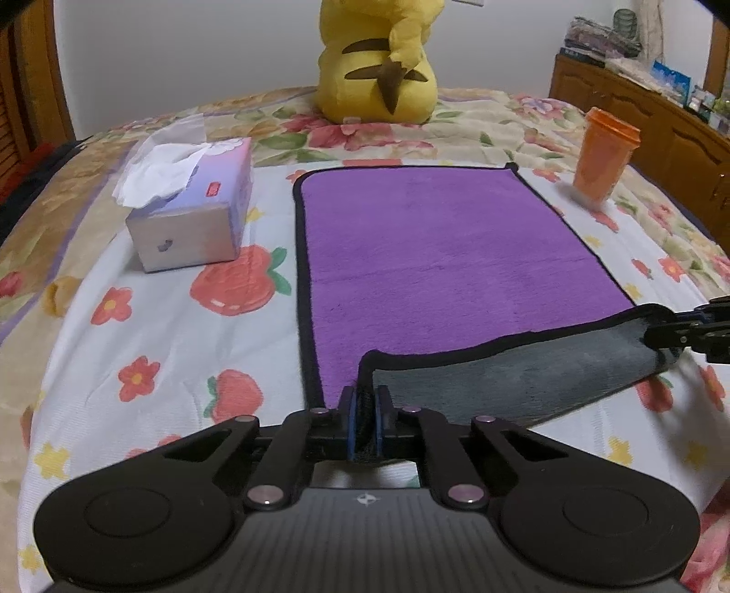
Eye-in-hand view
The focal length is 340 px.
farther from camera: the yellow plush toy at (379, 69) or point (573, 122)?
That would be point (573, 122).

farther from camera: the towel at (438, 247) or the tissue box at (192, 215)?
That would be the towel.

farther from camera: point (512, 407) or the bedspread at (151, 329)?
That would be the bedspread at (151, 329).

farther from camera: point (174, 545) or point (298, 116)?
That would be point (298, 116).

farther from camera: point (248, 305) or point (584, 438)?
That would be point (248, 305).

